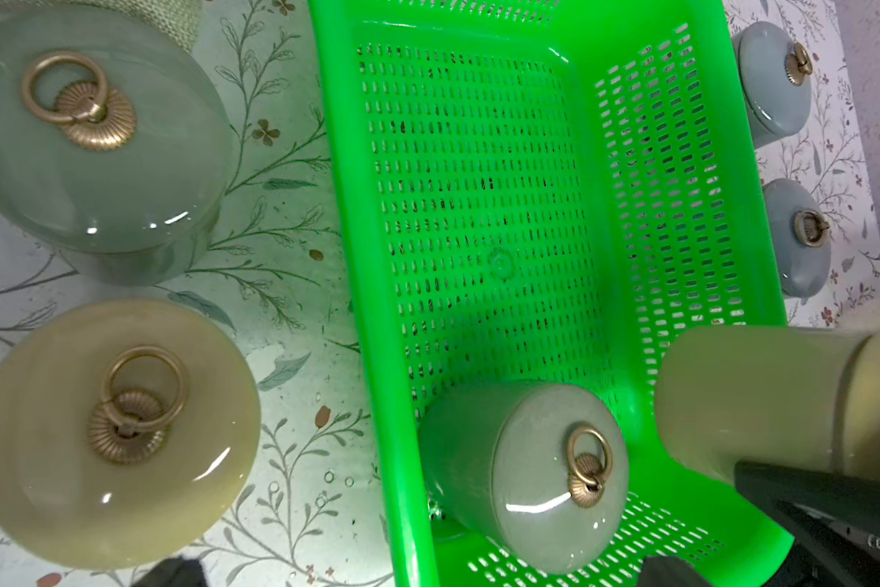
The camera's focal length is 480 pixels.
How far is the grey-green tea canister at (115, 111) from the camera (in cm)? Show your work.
Real size ≈ 7.7 cm
Opposite edges: (27, 232), (169, 39)
Size in the image = √((169 − 27)² + (232 − 39)²) = 240 px
Depth = focal length × real size ÷ size in the image = 480 × 7.7 ÷ 240 = 15.4 cm
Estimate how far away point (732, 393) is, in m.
0.23
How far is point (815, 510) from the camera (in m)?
0.19
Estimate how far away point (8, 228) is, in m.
0.21
